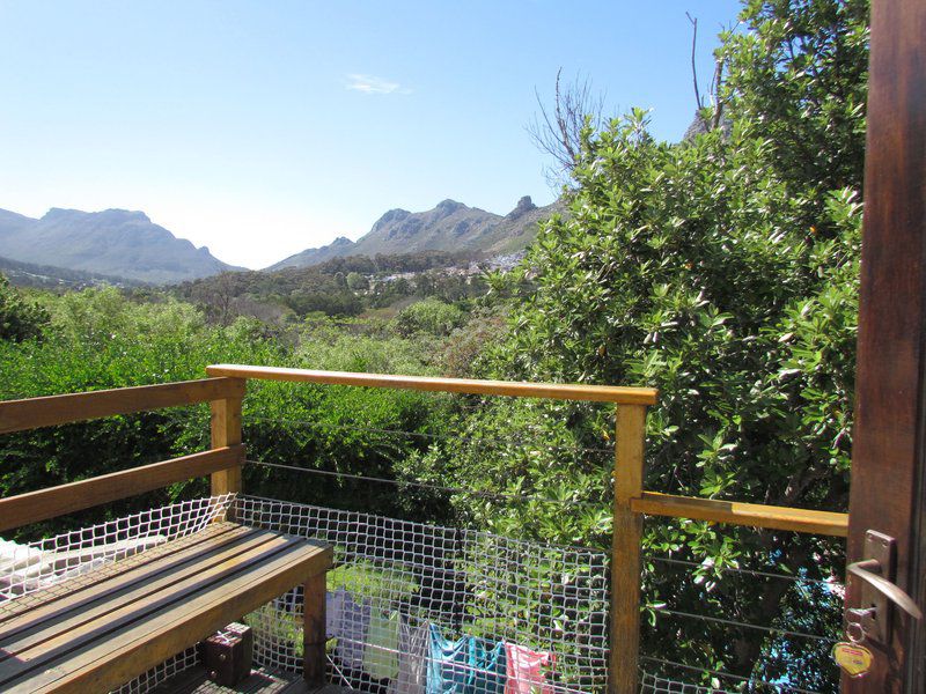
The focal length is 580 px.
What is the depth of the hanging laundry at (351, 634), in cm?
254.3
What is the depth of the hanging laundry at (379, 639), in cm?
251.2
